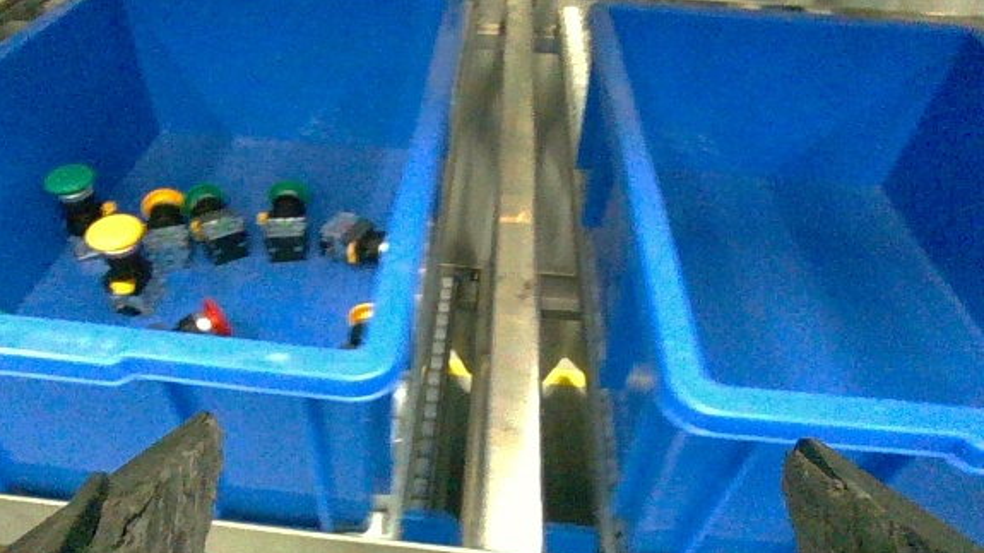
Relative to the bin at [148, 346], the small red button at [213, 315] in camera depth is farther.
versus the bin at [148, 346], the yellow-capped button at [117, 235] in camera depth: farther
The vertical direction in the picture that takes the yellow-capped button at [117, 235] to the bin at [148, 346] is down.
